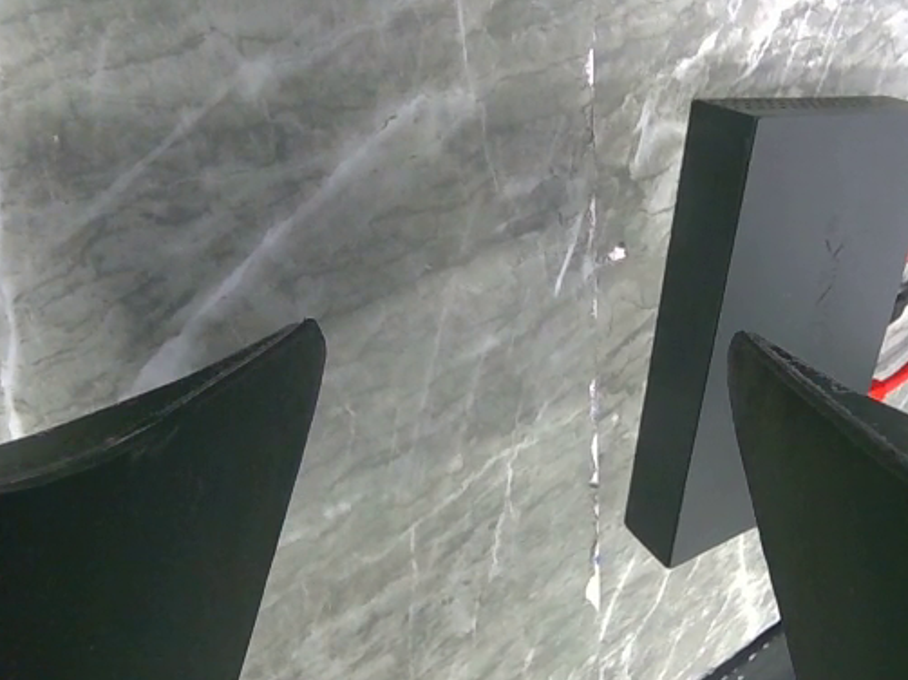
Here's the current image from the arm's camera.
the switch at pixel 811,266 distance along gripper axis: 6.2 cm
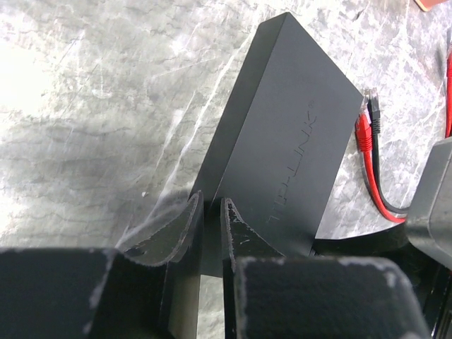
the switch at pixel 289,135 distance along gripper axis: 4.7 cm
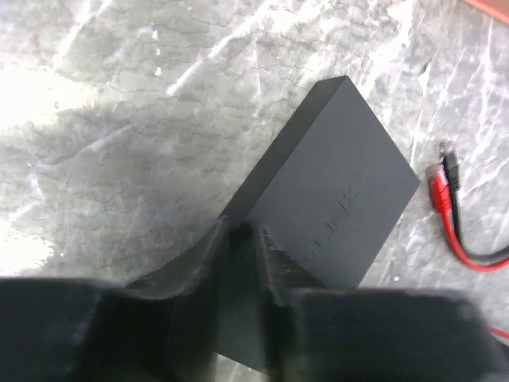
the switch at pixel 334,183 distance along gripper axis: 3.4 cm
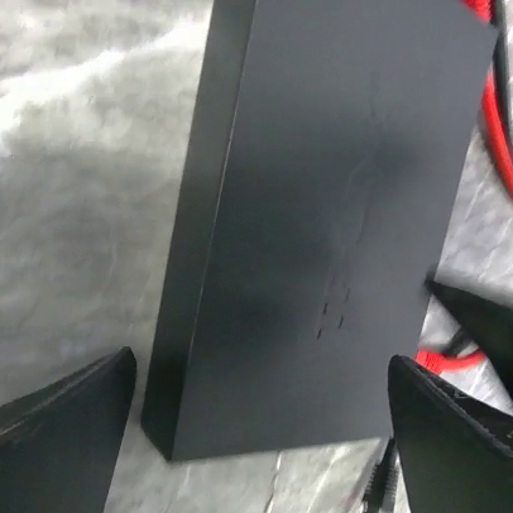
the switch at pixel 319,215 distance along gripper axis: 3.6 cm
